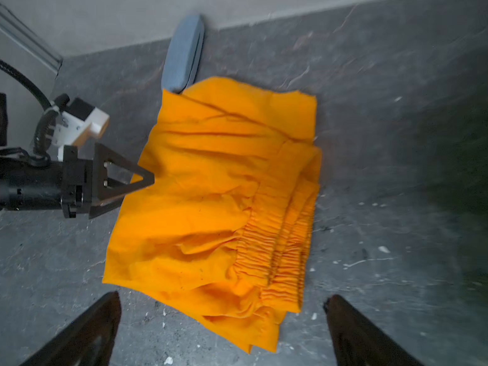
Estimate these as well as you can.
- required lateral move for the orange cloth at <210, 241>: left
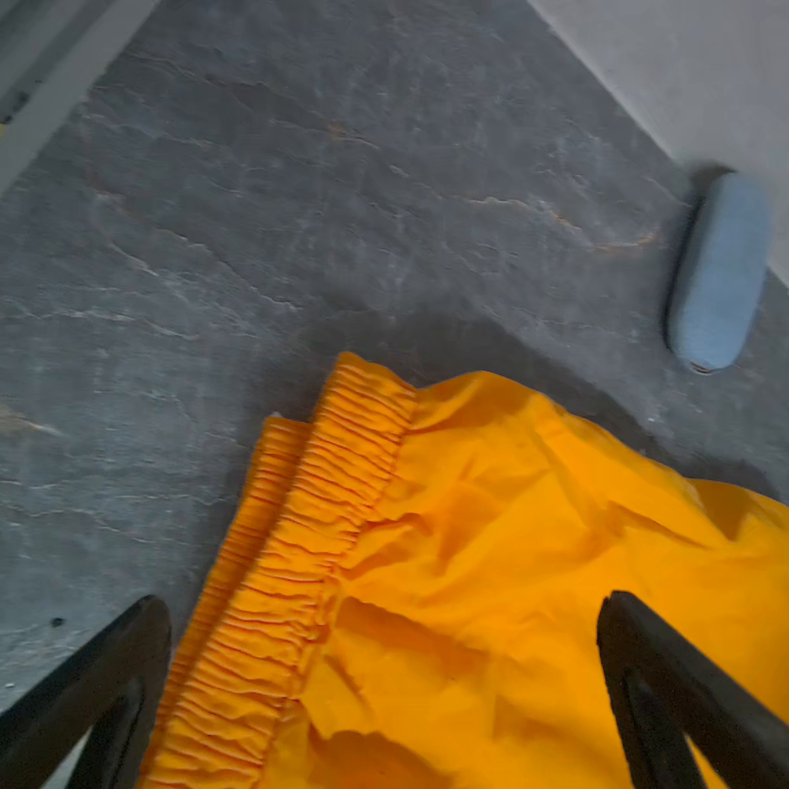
- required lateral move for the orange shorts at <442, 527>: right
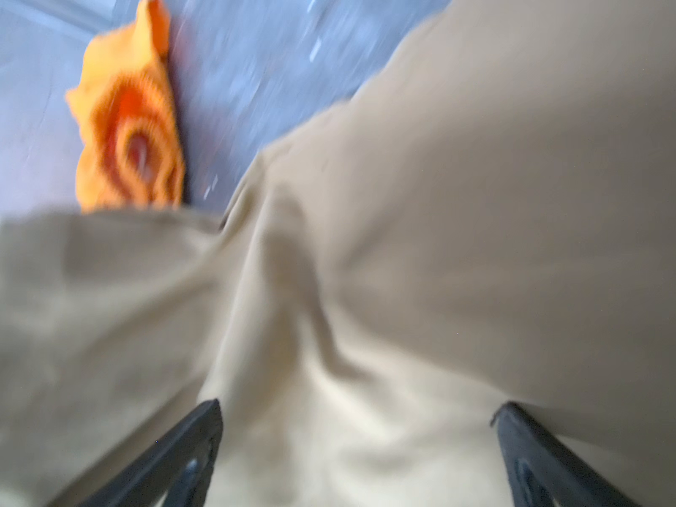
- required lateral move for the khaki cloth at <579, 131>: right
